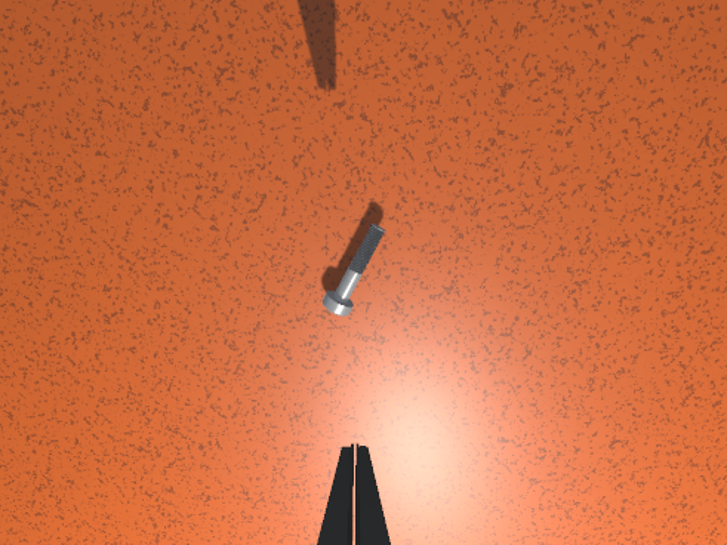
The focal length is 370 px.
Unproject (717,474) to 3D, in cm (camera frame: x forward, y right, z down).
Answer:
(26.5, 25.3, 14.5)

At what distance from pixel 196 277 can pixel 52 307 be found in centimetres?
10.5

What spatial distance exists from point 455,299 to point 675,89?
6.65 inches

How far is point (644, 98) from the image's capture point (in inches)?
8.22

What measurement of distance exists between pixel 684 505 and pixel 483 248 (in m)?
0.250

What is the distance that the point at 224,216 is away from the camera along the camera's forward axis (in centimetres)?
23.7

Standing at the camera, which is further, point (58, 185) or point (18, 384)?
point (18, 384)

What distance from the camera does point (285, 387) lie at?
10.43 inches

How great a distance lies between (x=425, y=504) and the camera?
284 millimetres

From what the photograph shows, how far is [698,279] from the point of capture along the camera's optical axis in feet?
0.760

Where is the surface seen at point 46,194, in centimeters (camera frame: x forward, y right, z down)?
(24.0, -20.1, -4.9)

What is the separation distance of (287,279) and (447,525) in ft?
0.741

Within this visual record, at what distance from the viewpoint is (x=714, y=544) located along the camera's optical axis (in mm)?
279

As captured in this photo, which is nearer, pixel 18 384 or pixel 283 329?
pixel 283 329

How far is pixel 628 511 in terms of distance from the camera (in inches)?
10.87

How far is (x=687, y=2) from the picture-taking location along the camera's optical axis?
19.7 cm

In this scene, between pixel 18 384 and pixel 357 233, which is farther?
pixel 18 384

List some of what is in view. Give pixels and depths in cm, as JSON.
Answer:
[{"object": "bolt", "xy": [341, 298], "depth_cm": 23.2}]
